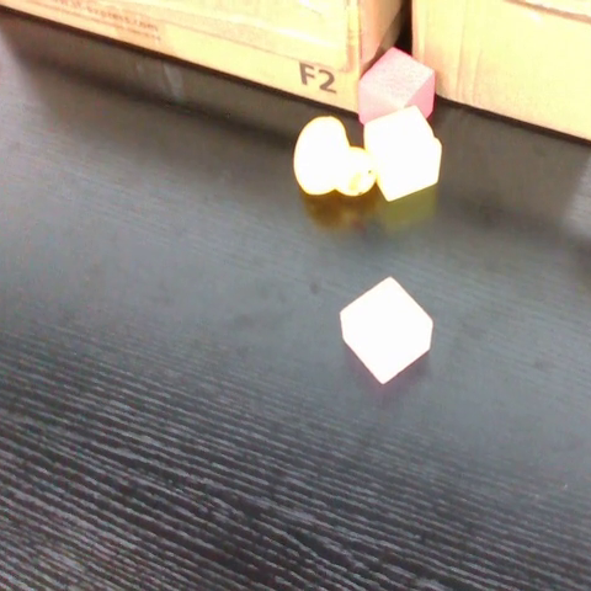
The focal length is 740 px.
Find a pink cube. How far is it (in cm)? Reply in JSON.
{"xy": [384, 329], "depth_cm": 39.7}
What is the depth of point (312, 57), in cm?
47.8
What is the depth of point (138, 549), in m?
0.368
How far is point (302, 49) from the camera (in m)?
0.475
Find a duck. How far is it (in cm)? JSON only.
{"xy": [324, 159], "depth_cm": 45.2}
